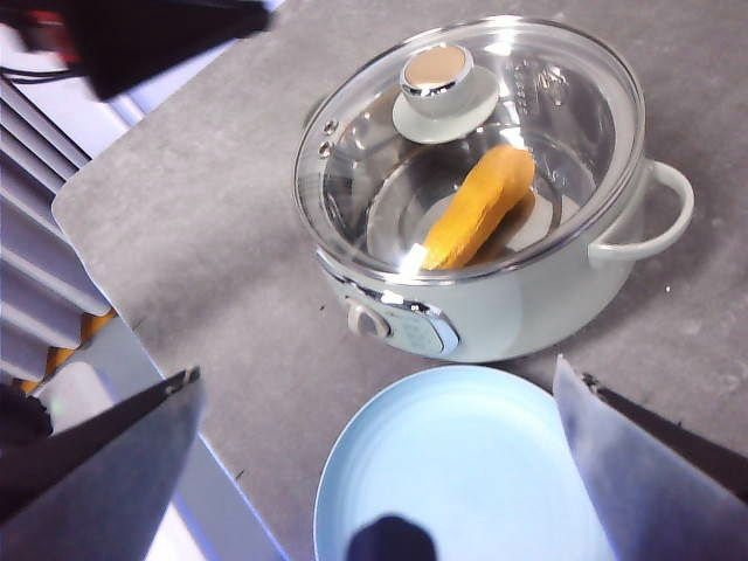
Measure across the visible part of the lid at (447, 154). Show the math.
True size ≈ 23.8 cm
Edges: (296, 185), (643, 114)
Apparent size = √((643 - 296)² + (185 - 114)²) = 354 px
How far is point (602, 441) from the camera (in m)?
0.09
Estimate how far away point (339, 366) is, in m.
0.46
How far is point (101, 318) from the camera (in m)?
1.68
